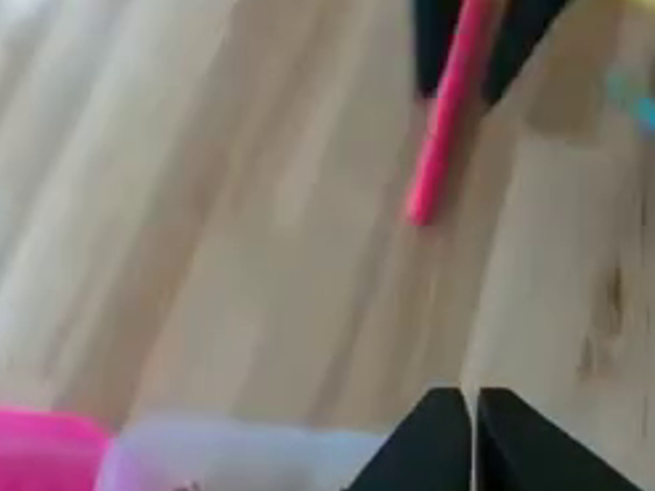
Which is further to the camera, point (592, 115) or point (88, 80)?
point (88, 80)

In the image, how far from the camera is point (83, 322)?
0.399 m

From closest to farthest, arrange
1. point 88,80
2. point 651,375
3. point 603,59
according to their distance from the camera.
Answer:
point 651,375
point 603,59
point 88,80

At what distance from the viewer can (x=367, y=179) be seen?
1.289ft

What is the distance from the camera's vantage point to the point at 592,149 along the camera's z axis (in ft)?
1.210

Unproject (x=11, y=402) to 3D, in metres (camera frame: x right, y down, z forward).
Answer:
(-0.138, 0.070, 0.389)

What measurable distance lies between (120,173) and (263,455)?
167mm

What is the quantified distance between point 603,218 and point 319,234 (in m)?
0.123

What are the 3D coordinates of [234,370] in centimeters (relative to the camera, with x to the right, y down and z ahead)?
(-3.8, 5.3, 36.6)

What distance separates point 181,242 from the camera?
404mm

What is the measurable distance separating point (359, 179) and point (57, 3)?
22.7cm

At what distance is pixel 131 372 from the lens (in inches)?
14.92

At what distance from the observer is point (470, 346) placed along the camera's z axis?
34.2 centimetres

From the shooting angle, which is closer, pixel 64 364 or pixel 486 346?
pixel 486 346

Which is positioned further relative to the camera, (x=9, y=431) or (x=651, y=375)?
(x=9, y=431)

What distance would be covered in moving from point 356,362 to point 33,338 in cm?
15.4

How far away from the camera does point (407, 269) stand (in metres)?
0.366

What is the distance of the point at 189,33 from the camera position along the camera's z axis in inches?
18.40

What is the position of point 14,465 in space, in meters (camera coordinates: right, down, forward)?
(-0.131, 0.093, 0.369)

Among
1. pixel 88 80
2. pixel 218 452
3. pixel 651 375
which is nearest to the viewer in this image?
pixel 651 375

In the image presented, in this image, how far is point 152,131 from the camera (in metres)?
0.442

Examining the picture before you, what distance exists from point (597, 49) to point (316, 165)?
0.462ft
